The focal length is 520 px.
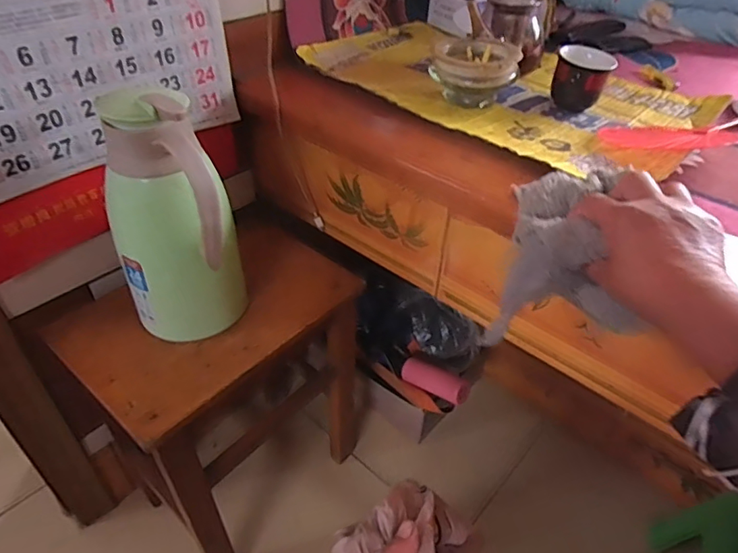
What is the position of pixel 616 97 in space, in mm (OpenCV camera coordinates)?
(343, -248, 714)

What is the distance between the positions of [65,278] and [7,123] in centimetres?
21.4

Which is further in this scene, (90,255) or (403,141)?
(90,255)

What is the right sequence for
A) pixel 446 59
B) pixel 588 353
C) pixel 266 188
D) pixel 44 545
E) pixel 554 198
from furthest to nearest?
pixel 44 545, pixel 266 188, pixel 446 59, pixel 588 353, pixel 554 198

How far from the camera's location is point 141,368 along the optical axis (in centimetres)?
56.9

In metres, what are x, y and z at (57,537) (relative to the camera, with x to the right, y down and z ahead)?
(-0.614, 0.514, 1.014)

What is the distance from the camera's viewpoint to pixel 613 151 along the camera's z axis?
582 mm

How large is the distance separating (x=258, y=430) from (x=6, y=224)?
0.599 m

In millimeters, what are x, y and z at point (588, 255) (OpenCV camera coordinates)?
(169, -16, 396)

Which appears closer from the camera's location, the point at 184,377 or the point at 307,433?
the point at 184,377

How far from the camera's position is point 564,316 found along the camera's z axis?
0.533 m

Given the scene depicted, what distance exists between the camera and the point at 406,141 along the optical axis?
0.561 meters

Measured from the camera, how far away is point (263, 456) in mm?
980

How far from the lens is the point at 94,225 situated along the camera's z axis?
640 millimetres

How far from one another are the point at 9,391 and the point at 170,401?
29.6 cm

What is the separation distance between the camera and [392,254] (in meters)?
0.672

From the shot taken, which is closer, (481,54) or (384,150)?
(384,150)

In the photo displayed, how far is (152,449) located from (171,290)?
6.62 inches

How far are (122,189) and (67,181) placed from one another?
0.432ft

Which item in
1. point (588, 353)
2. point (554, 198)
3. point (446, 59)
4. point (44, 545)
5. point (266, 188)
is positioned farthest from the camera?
point (44, 545)

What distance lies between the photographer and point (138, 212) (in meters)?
0.520

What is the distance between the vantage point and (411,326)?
1.021 meters

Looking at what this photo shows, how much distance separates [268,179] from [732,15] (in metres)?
0.858
